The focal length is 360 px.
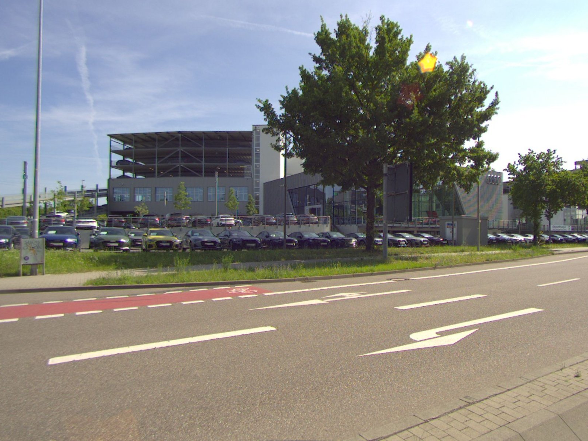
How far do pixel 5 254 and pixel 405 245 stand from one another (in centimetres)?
2272

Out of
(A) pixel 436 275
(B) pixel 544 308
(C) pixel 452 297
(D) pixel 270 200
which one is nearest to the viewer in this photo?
(B) pixel 544 308

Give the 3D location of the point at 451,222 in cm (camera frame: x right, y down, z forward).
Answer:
(1456, 17, 3310)

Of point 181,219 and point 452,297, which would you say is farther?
point 181,219

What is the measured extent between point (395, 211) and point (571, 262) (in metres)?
8.53

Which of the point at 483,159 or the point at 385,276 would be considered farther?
the point at 483,159

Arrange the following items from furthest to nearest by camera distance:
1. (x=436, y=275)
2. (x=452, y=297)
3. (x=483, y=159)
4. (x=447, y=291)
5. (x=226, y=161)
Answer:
(x=226, y=161)
(x=483, y=159)
(x=436, y=275)
(x=447, y=291)
(x=452, y=297)

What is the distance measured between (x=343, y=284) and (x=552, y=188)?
29923mm

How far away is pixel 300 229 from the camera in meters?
42.5

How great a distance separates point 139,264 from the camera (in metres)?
15.2

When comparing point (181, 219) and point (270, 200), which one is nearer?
point (181, 219)

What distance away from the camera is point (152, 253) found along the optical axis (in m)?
17.5

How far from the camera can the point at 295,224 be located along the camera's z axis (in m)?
42.2

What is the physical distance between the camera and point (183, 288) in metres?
10.4

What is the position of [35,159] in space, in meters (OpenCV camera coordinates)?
(-9.05, -2.05, 12.88)

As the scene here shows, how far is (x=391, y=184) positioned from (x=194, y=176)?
68253 mm

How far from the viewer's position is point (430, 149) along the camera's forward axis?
22007 millimetres

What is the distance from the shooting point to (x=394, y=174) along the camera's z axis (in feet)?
58.1

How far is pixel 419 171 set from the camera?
23.9 meters

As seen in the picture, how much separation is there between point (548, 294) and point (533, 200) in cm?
3121

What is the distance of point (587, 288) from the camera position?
30.0ft

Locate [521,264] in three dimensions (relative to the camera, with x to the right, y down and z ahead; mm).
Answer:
(10412, 1925, 16340)

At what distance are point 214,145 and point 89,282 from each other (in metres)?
72.4
